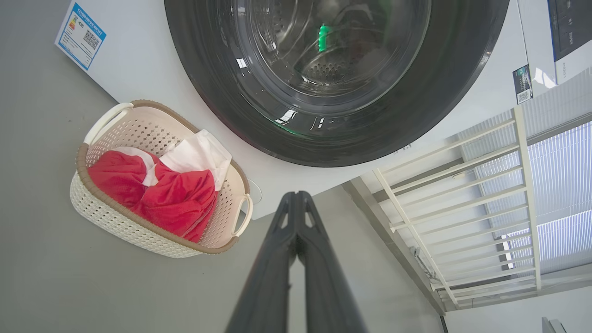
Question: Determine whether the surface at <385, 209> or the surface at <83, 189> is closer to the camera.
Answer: the surface at <83, 189>

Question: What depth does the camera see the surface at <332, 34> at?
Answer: 38 centimeters

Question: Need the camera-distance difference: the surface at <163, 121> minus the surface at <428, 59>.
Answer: 11 centimeters

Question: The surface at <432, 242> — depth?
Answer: 172 centimeters

